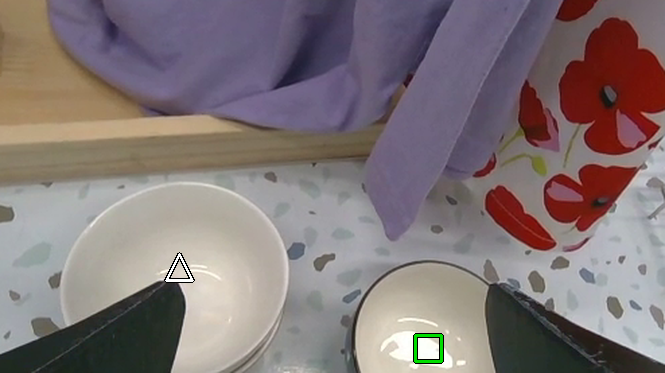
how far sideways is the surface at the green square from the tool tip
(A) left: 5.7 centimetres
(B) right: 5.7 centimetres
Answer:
B
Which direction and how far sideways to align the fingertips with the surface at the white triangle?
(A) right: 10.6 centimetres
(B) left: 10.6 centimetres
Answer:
B
